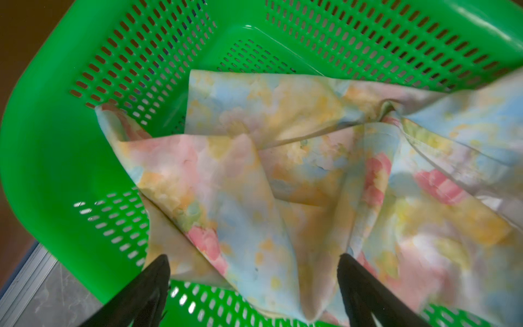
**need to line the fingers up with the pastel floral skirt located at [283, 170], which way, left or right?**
Right

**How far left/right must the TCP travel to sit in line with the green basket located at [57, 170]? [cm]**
13.7 cm left

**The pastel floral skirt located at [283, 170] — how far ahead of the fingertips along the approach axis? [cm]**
9.9 cm

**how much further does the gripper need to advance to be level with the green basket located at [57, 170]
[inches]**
1.9 in

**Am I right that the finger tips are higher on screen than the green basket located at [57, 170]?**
No

